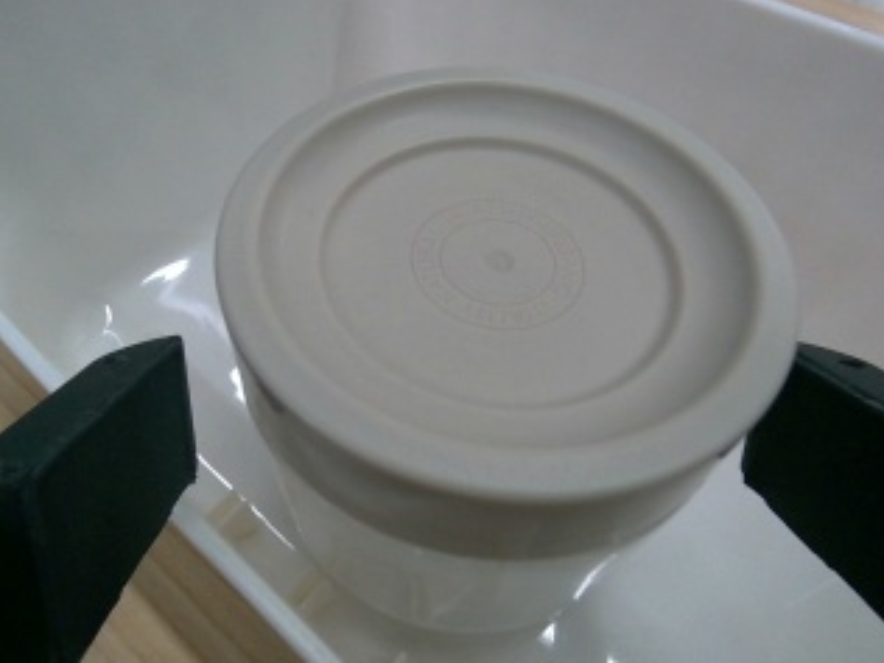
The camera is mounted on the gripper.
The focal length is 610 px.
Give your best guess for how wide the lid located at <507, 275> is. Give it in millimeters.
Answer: 74 mm
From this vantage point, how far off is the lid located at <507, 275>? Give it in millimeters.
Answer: 84 mm
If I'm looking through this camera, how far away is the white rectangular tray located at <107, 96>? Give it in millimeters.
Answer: 152 mm
